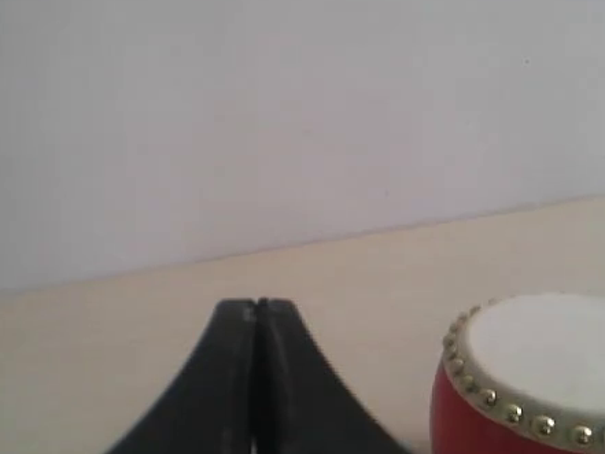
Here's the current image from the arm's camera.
> Quick one: depth of the point at (87,283)? In inches, please. Roughly is fine. Spell it out.
Twenty-seven inches
> Which sits closer to the camera, the point at (377,77) or the drum near (567,420), in this frame?
The drum near (567,420)
> The point at (484,269) — depth? In inches, please. Roughly is fine. Spell it out.
Twenty-five inches
> what's the real distance the drum near (567,420) to the point at (478,188)
In inches, please. Roughly is fine. Spell it out.
Eighteen inches
> How far does the point at (478,188) lie from the point of view of this shot? In inches, please. Roughly is fine. Spell it out.
Twenty-nine inches
> What distance separates the point at (3,427) from the camera? In inches, please. Roughly is fine. Spell it out.
Nineteen inches
